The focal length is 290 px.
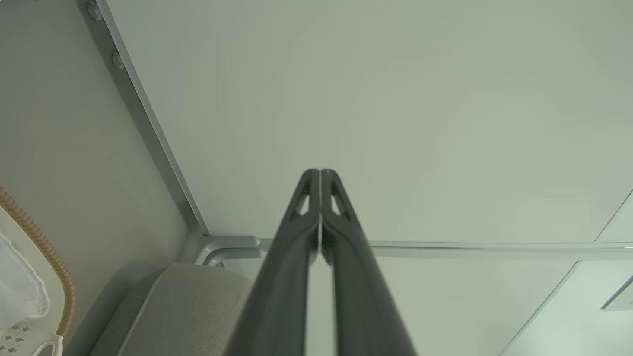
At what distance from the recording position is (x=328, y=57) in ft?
1.74

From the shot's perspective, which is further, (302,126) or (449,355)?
(449,355)

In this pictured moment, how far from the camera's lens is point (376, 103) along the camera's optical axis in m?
0.58

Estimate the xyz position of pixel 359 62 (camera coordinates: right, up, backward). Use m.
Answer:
(0.081, 0.218, -0.531)

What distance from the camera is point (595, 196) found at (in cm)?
69.0

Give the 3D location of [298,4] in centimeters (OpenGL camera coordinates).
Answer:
(-3.0, 29.8, -47.5)

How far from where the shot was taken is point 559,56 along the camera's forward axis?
48.8 cm

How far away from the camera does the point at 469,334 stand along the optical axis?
1176 millimetres

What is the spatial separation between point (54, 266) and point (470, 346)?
146.4cm

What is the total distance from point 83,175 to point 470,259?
995mm

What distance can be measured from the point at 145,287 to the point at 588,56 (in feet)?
3.16

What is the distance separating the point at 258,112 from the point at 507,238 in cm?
75.3

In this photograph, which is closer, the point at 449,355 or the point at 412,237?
the point at 412,237

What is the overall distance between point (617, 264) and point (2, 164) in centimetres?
144.6

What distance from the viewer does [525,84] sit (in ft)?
1.73

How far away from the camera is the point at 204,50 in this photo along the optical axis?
53.5 cm

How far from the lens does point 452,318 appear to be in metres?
1.10

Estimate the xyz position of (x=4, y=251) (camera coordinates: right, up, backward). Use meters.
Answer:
(-0.377, -0.090, -0.329)

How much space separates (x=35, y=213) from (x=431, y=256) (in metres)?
0.93

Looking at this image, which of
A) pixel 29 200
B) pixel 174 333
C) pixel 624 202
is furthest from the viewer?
pixel 624 202

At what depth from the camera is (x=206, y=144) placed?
68.1 cm

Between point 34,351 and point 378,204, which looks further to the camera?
point 378,204

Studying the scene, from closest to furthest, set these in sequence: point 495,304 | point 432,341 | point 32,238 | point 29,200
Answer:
point 32,238, point 29,200, point 495,304, point 432,341
